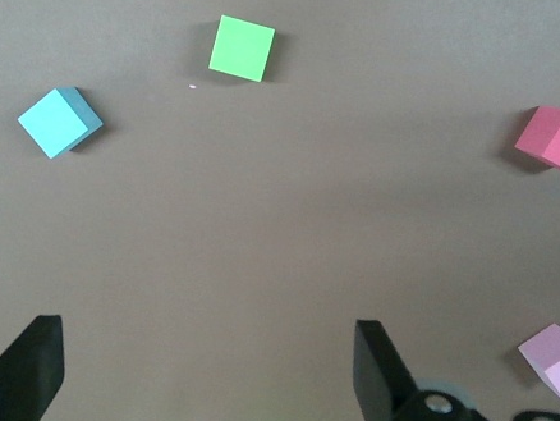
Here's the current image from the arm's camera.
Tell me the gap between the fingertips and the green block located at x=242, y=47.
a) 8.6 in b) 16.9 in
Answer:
b) 16.9 in
